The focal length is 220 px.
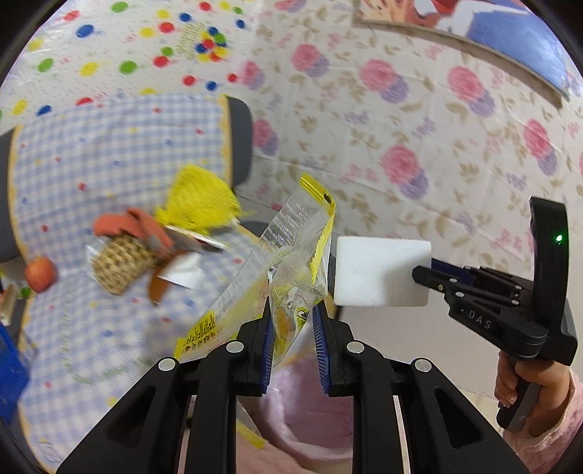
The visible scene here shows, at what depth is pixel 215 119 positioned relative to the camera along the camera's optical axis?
1.565 feet

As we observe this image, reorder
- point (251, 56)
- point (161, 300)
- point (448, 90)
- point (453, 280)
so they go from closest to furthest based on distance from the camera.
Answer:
1. point (453, 280)
2. point (161, 300)
3. point (448, 90)
4. point (251, 56)

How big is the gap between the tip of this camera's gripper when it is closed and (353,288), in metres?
0.102

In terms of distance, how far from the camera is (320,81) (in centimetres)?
55.7

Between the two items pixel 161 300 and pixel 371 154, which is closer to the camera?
pixel 161 300

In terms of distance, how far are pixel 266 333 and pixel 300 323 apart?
2.3 cm

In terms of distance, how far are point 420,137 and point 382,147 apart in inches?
4.54

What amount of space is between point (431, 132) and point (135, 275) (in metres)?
0.729

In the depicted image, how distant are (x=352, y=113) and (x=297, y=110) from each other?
0.189 meters

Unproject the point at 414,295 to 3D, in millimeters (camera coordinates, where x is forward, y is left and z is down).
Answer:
(203, -124, 48)

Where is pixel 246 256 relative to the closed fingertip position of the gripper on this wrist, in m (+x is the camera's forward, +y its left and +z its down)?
(0.316, 0.095, -0.018)

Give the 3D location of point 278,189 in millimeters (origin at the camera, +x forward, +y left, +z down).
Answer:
(795, 56, -214)

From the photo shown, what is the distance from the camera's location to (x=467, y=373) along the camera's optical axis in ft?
1.774

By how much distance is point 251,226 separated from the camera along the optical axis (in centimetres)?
57.0

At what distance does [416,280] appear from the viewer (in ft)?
0.653

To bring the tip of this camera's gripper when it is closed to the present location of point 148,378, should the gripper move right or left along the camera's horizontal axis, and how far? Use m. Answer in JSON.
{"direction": "left", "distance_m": 0.045}

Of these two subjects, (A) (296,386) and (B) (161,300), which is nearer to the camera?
(B) (161,300)

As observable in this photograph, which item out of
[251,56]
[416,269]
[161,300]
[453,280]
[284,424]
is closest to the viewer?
[453,280]

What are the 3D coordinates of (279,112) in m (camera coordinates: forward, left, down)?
(0.673, 0.048, -0.470)

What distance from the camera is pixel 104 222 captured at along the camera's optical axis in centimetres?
28.4

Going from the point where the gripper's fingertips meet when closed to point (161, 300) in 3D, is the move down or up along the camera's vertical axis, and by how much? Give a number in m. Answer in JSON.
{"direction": "down", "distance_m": 0.045}

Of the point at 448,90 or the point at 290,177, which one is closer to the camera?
the point at 448,90

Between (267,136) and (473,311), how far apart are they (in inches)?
31.31

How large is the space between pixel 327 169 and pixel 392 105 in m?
0.286

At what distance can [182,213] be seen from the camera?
0.438 m

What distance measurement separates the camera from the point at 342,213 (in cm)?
69.3

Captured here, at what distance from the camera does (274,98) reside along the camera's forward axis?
661mm
